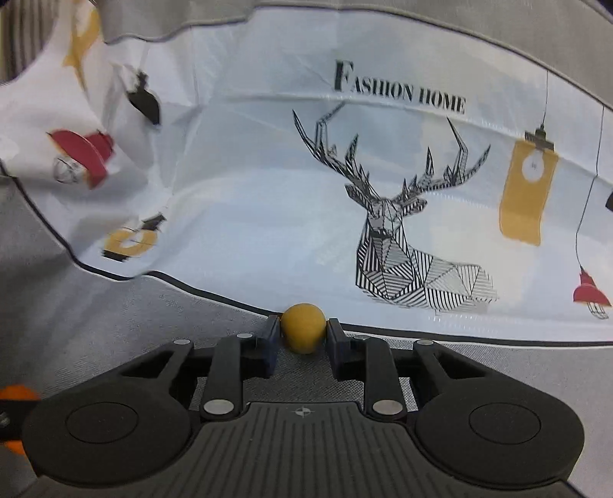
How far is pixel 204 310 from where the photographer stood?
178 mm

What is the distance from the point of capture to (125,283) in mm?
186

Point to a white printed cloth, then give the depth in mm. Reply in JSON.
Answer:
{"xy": [267, 192], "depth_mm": 269}

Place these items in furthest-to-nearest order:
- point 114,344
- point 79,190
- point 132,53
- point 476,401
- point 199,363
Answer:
point 132,53 > point 79,190 > point 114,344 > point 199,363 > point 476,401

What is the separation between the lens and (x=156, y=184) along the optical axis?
0.29 m

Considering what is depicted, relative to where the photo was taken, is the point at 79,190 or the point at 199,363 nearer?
the point at 199,363

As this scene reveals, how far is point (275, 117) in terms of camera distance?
0.799 feet

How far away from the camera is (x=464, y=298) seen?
195 millimetres

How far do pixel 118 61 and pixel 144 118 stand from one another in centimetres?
7.3

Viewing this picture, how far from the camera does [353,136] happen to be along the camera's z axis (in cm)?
24.8

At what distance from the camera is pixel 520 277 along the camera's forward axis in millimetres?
208

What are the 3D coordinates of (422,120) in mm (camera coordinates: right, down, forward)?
(109, -126, 226)

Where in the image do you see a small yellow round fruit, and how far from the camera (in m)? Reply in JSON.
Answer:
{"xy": [304, 327], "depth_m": 0.140}

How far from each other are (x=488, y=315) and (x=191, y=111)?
1.064 ft

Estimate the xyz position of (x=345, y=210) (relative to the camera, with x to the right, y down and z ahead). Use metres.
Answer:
(0.037, -0.042, 0.257)

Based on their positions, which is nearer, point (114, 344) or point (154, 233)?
point (114, 344)

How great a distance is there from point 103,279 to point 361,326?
0.20m

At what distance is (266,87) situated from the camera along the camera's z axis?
0.23 m

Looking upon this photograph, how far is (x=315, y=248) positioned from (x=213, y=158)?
146mm
